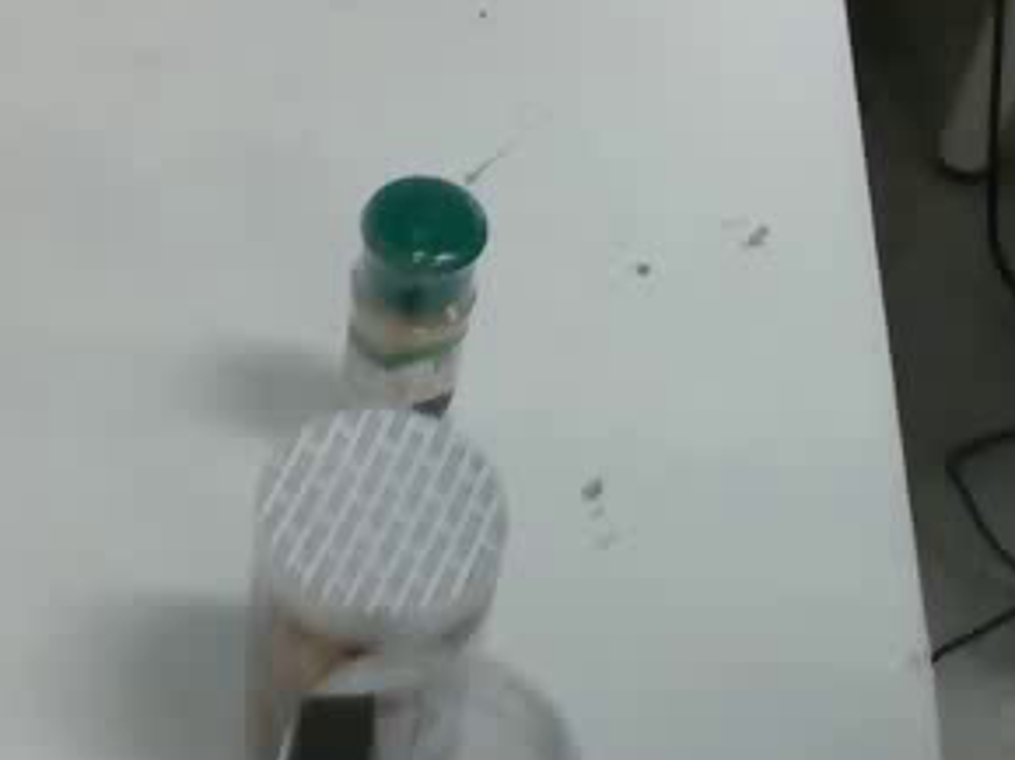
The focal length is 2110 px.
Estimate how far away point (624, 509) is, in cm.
68.4
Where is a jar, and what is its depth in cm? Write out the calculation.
Location: (421, 225)
Endpoints: (354, 281), (474, 303)
Size in pixels = sqrt((474 - 354)**2 + (303 - 281)**2) = 122 px
True size ~ 3.6 cm
Distance from the camera = focal length * true size / size in pixels = 2110 * 3.6 / 122 = 62.3 cm
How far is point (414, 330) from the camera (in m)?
0.622
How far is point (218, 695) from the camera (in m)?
0.629
